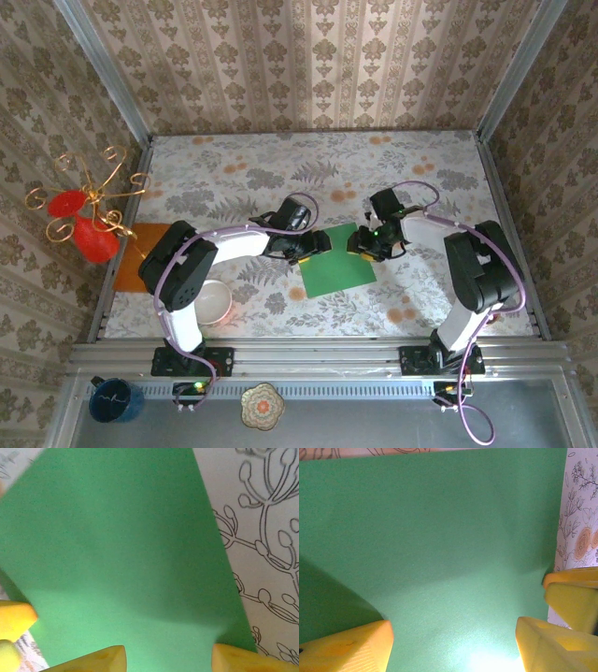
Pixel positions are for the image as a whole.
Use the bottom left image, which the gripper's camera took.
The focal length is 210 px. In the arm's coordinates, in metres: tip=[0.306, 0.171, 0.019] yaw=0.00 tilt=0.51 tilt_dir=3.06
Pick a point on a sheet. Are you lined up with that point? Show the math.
Sheet: at (128, 555)
Spot straight below the gripper: (179, 639)
Gap right in the image ≈ -0.026 m
Gap up in the image ≈ 0.040 m
Image right, in the arm's axes = (cos(yaw), sin(yaw)) = (cos(0.00), sin(0.00)) = (1.000, 0.000)
Image up, in the arm's axes = (-sin(yaw), cos(yaw)) = (0.000, 1.000)
Move = gap right × image right + gap up × image up = -0.026 × (1.000, 0.000) + 0.040 × (0.000, 1.000) = (-0.026, 0.040) m
Goal = tip + move = (0.306, 0.171) + (-0.026, 0.040) = (0.280, 0.211) m
Length of the move = √((-0.026)² + 0.040²) = 0.048 m
Lined up (within 0.02 m)? 0.048 ≥ 0.02, so no
